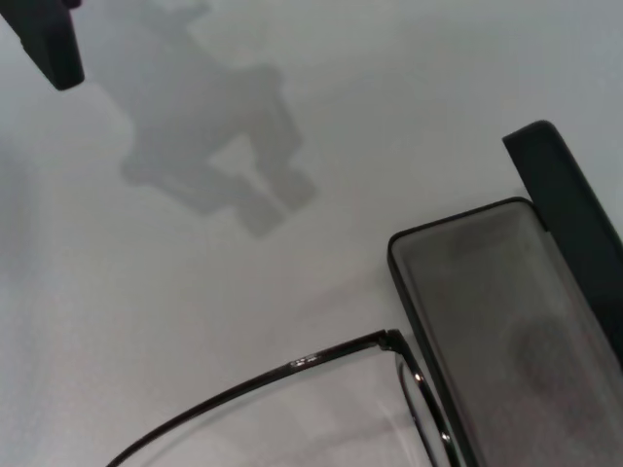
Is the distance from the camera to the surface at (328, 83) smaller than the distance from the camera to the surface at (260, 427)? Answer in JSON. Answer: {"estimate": false}
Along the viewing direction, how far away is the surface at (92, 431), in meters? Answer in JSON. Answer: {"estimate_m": 0.225}
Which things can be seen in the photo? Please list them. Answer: Eyeglasses, a dark grey rounded rectangular object, black gripper parts, a pale surface
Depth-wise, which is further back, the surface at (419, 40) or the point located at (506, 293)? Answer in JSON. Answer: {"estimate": "surface at (419, 40)"}
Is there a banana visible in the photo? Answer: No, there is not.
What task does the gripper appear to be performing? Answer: The gripper appears to be positioned over a pair of eyeglasses and a dark grey object, possibly to handle one of them, although the exact task is unclear.
